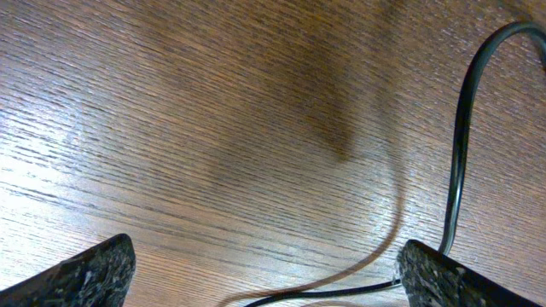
**Report the depth value at the surface at [350, 68].**
That's 0.10 m.

**What distance separates the surface at [101, 147] from the camera?**
Approximately 0.11 m.

**i need the depth for the surface at [240, 198]**
0.12 m or so.

**What distance separates the surface at [370, 28] from the camera?**
0.09 m or so.

